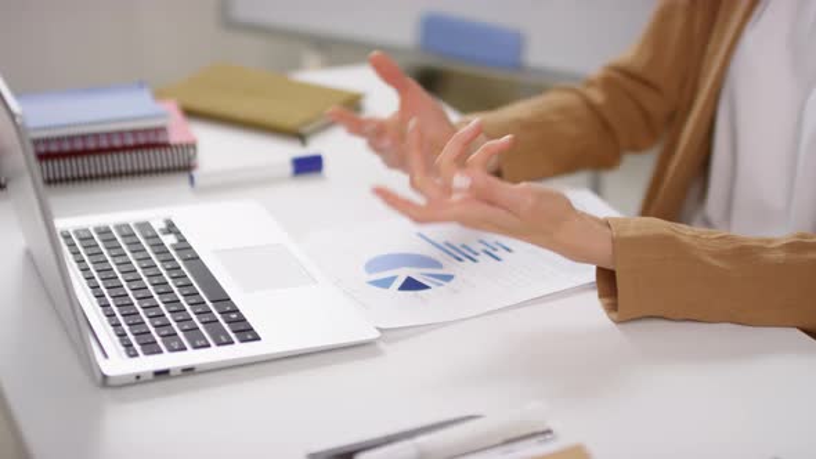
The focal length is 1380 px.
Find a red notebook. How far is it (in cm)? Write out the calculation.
Pixel: (126, 155)
Endpoints: (43, 174), (195, 141)
Size in pixels = √((195 − 43)² + (174 − 141)²) = 156 px
Real size ≈ 15.6 cm
Distance from the camera = focal length × real size / size in pixels = 1380 × 15.6 / 156 = 138.0 cm
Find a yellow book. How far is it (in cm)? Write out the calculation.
Pixel: (257, 100)
Endpoints: (155, 91), (354, 108)
Size in pixels = √((354 − 155)² + (108 − 91)²) = 200 px
Real size ≈ 22.7 cm
Distance from the camera = focal length × real size / size in pixels = 1380 × 22.7 / 200 = 156.6 cm
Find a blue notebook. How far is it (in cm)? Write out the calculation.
Pixel: (91, 111)
Endpoints: (22, 114), (162, 108)
Size in pixels = √((162 − 22)² + (114 − 108)²) = 140 px
Real size ≈ 14.1 cm
Distance from the camera = focal length × real size / size in pixels = 1380 × 14.1 / 140 = 139.0 cm
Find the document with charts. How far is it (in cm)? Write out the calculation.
Pixel: (443, 267)
Endpoints: (324, 270), (592, 267)
Size in pixels = √((592 − 324)² + (270 − 267)²) = 268 px
Real size ≈ 23.5 cm
Distance from the camera = focal length × real size / size in pixels = 1380 × 23.5 / 268 = 121.0 cm
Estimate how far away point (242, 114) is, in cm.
152.5
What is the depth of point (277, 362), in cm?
108.2
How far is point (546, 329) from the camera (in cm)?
113.9
